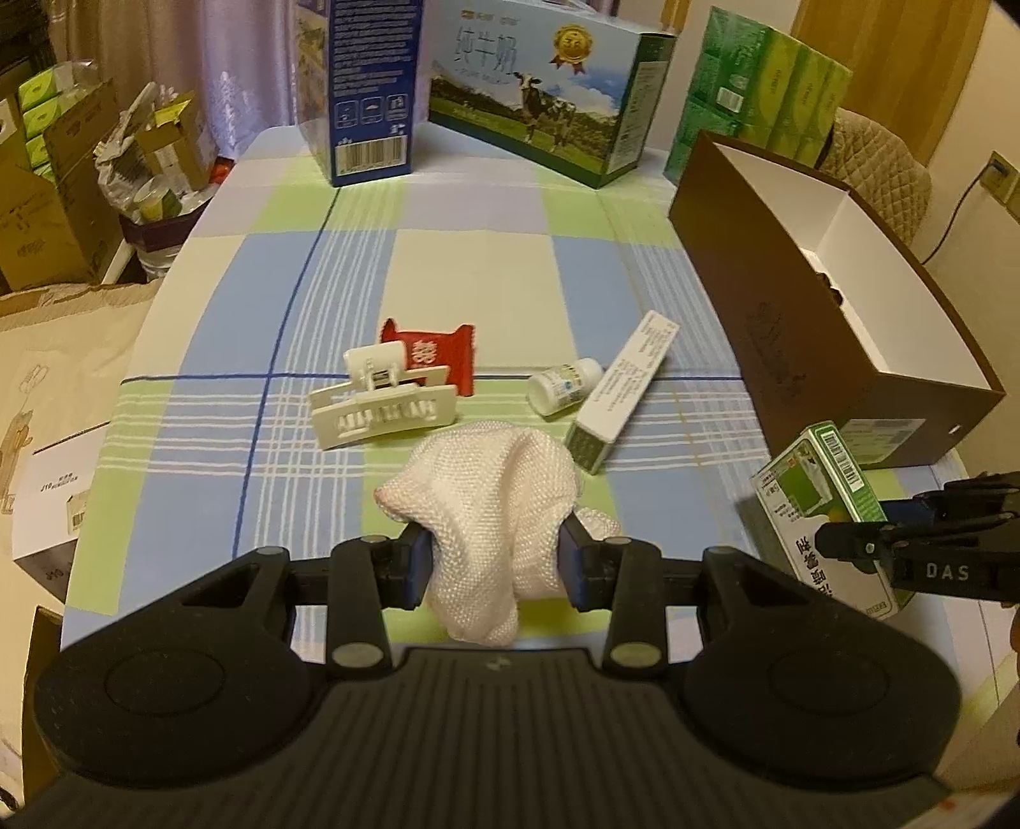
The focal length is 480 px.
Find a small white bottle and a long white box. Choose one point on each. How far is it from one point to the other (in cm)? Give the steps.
Small white bottle: pixel (563, 386), depth ≈ 30.0 cm
Long white box: pixel (622, 391), depth ≈ 28.3 cm
Difference in the image plane ≈ 3.4 cm
Depth difference = 30.0 - 28.3 = 1.7 cm
Distance = sqrt(difference in the image plane^2 + depth difference^2) = sqrt(3.4^2 + 1.7^2) = 3.8 cm
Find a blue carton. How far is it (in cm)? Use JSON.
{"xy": [370, 83], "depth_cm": 37.3}
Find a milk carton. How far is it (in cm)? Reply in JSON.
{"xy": [542, 96], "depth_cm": 46.9}
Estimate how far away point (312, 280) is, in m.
0.361
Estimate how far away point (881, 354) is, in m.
0.420
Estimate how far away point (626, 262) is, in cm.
43.3
